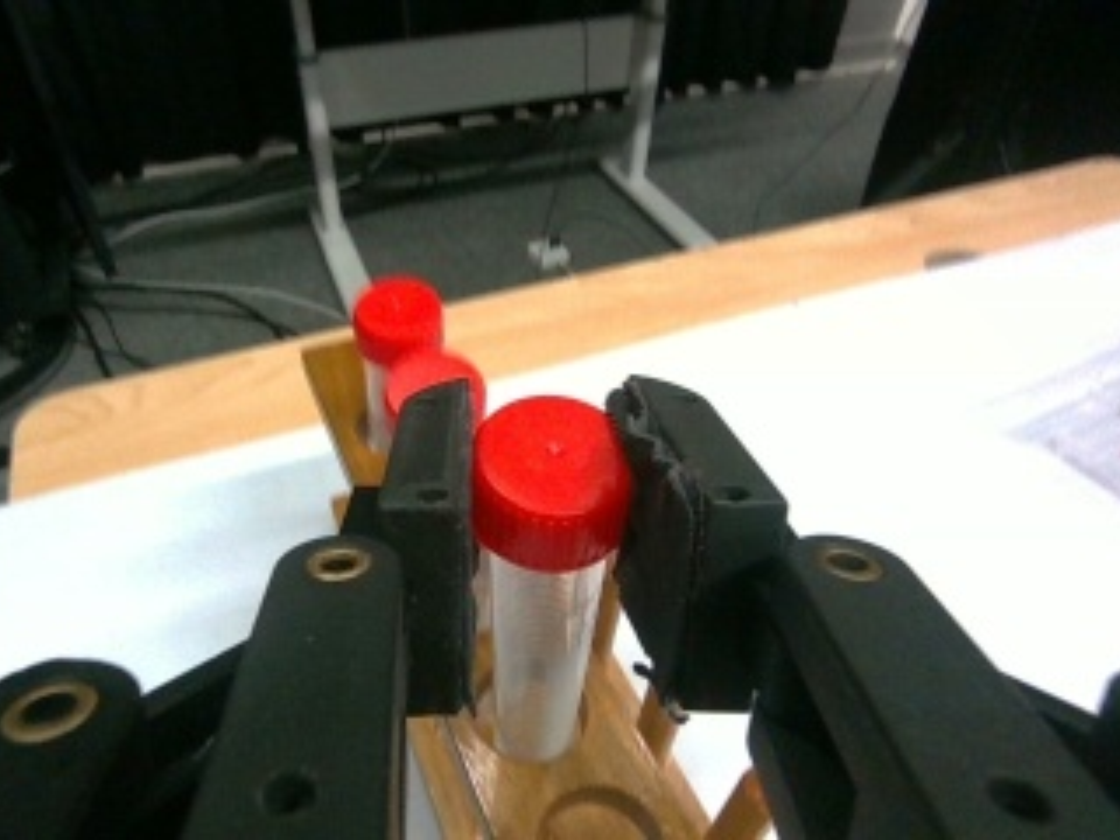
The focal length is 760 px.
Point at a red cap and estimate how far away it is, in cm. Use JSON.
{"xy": [551, 474], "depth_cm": 9.2}
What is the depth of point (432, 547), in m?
0.077
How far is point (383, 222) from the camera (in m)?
1.775
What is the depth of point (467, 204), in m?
1.837
